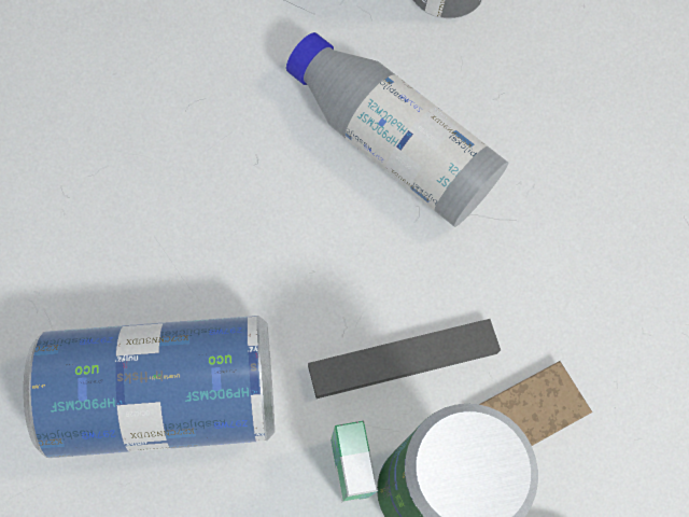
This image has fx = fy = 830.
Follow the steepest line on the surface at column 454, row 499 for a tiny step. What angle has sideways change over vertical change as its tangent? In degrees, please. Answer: 90
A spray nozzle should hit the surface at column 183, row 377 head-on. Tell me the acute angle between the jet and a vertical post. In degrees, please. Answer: 6
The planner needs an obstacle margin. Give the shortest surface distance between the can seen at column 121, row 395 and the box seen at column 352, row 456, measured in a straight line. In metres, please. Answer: 0.030
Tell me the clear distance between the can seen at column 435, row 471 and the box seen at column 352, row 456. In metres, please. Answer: 0.005
